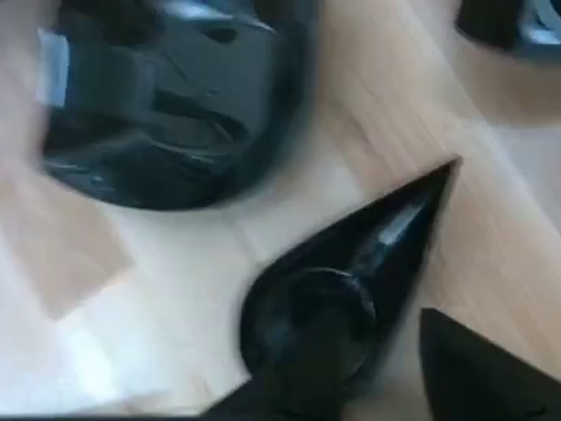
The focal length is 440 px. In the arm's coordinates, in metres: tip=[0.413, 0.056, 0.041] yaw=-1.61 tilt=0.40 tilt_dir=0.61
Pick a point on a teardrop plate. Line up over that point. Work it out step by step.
Teardrop plate: at (347, 276)
Going straight down, the gripper lands at: (399, 303)
Error right in the image ~ -0.016 m
Error up in the image ~ 0.008 m
Image right, in the arm's axes = (cos(yaw), sin(yaw)) = (cos(-1.61), sin(-1.61)) = (-0.039, -0.999)
Image up, in the arm's axes = (-sin(yaw), cos(yaw)) = (0.999, -0.039)
Move = error right * image right + error up * image up = -0.016 * (-0.039, -0.999) + 0.008 * (0.999, -0.039) = (0.009, 0.016) m
Goal = tip + move = (0.413, 0.056) + (0.009, 0.016) = (0.422, 0.072) m
Length of the move = sqrt(0.009**2 + 0.016**2) = 0.018 m
Lined up before the move (within 0.02 m)? 0.018 < 0.02, so yes
